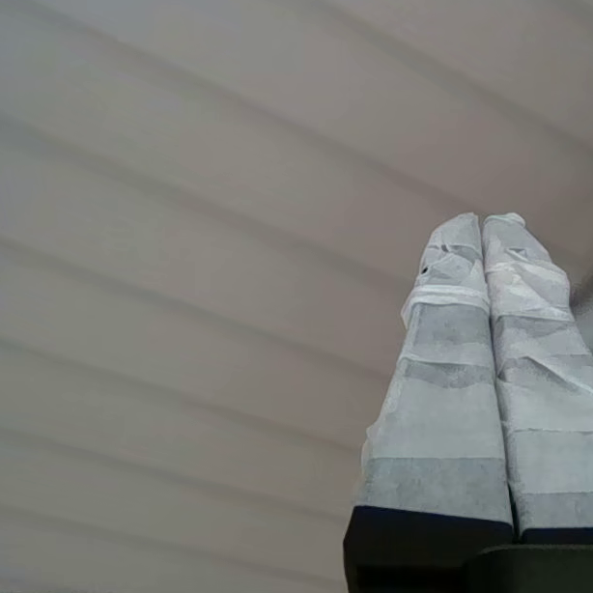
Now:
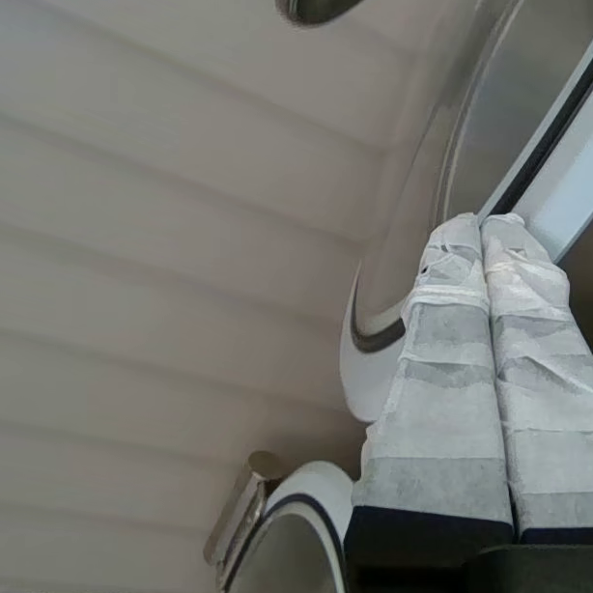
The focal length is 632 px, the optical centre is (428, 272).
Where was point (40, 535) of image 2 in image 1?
[231, 515]
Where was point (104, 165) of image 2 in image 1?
[345, 163]
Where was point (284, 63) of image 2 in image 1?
[537, 65]
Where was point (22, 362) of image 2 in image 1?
[239, 351]
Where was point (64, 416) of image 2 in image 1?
[269, 406]
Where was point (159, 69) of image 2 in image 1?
[413, 66]
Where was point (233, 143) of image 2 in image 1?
[471, 146]
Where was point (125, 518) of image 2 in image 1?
[308, 507]
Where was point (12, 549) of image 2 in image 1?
[204, 524]
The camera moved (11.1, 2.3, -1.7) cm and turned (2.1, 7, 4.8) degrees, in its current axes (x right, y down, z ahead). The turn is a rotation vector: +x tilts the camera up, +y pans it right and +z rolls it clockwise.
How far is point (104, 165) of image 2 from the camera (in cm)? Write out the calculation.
Match in image 1: (345, 163)
Lens distortion: small
Corrected for the turn = (345, 163) rotated by (-2.1, -7, -4.8) degrees = (257, 195)
Disparity in x = 257 - 104 = 153 px
Pixels from centre = 257 - 428 = -171 px
Depth = (focal length * move right - pixels from centre * move ahead) / disparity = (632 * 11.1 - (-171) * (-1.7)) / 153 = (7015.2 - 290.7) / 153 = 6724.5 / 153 = 44.0 cm
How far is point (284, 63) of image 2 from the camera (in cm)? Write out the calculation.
Match in image 1: (537, 65)
Lens distortion: small
Corrected for the turn = (537, 65) rotated by (-2.1, -7, -4.8) degrees = (442, 88)
Disparity in x = 442 - 284 = 158 px
Pixels from centre = 442 - 428 = 14 px
Depth = (focal length * move right - pixels from centre * move ahead) / disparity = (632 * 11.1 - 14 * (-1.7)) / 158 = (7015.2 - (-23.8)) / 158 = 7039 / 158 = 44.6 cm
